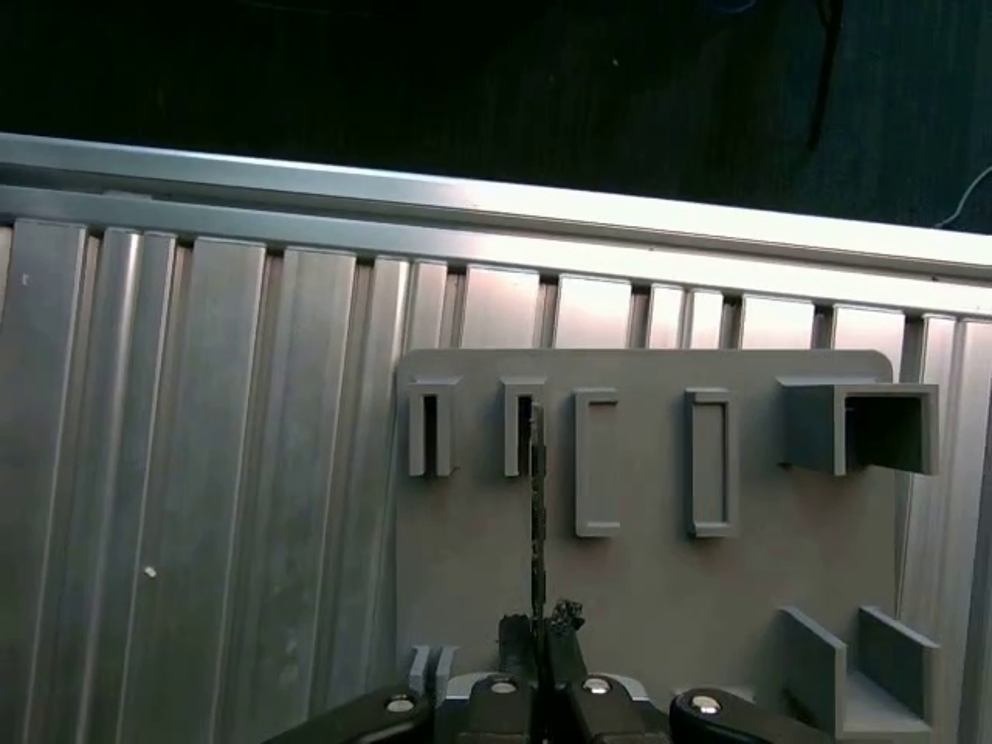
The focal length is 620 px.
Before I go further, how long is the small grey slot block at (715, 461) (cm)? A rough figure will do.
6
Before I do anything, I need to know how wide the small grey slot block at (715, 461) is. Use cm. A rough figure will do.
2
